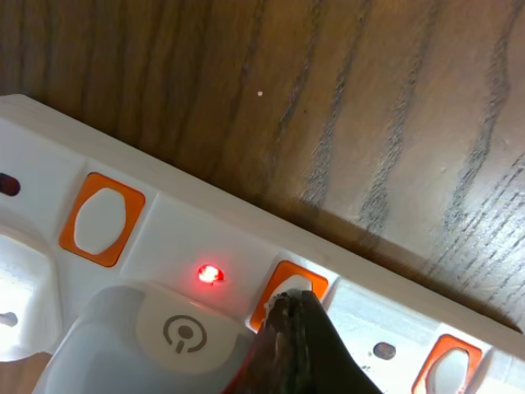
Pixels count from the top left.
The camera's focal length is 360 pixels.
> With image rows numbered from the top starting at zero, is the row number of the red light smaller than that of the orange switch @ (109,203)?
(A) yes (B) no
(B)
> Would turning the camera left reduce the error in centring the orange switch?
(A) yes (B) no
(A)
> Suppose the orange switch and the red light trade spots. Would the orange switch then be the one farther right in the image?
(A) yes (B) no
(A)
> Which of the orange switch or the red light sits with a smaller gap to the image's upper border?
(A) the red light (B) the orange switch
(B)
